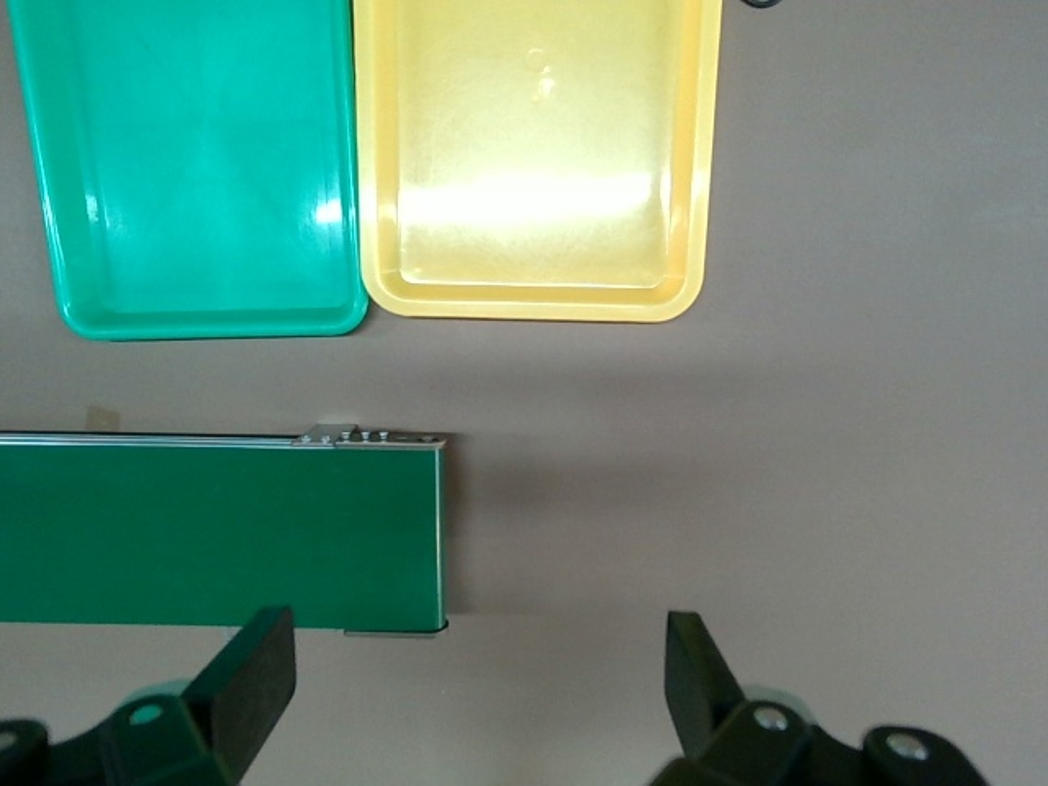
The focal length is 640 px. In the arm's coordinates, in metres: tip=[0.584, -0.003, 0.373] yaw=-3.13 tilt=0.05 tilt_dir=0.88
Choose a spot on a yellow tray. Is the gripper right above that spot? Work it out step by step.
Yellow tray: at (539, 164)
Going straight down, the gripper lands at: (525, 397)
Error right in the picture ≈ 0.015 m
Error up in the picture ≈ 0.187 m
Picture right, in the arm's axes = (cos(yaw), sin(yaw)) = (cos(-3.13), sin(-3.13)) = (-1.000, -0.012)
Picture up, in the arm's axes = (-sin(yaw), cos(yaw)) = (0.012, -1.000)
Move = error right × picture right + error up × picture up = 0.015 × (-1.000, -0.012) + 0.187 × (0.012, -1.000) = (-0.013, -0.187) m
Goal = tip + move = (0.584, -0.003) + (-0.013, -0.187) = (0.571, -0.190) m
Distance to move = √((-0.013)² + (-0.187)²) = 0.187 m
Lined up (within 0.02 m)? 0.187 ≥ 0.02, so no
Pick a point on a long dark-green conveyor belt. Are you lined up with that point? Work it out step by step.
Long dark-green conveyor belt: at (221, 531)
Going straight down, the gripper lands at: (525, 397)
Error right in the picture ≈ -0.236 m
Error up in the picture ≈ -0.092 m
Picture right, in the arm's axes = (cos(yaw), sin(yaw)) = (cos(-3.13), sin(-3.13)) = (-1.000, -0.012)
Picture up, in the arm's axes = (-sin(yaw), cos(yaw)) = (0.012, -1.000)
Move = error right × picture right + error up × picture up = -0.236 × (-1.000, -0.012) + (-0.092) × (0.012, -1.000) = (0.235, 0.095) m
Goal = tip + move = (0.584, -0.003) + (0.235, 0.095) = (0.819, 0.092) m
Distance to move = √(0.235² + 0.095²) = 0.253 m
Lined up (within 0.02 m)? 0.253 ≥ 0.02, so no
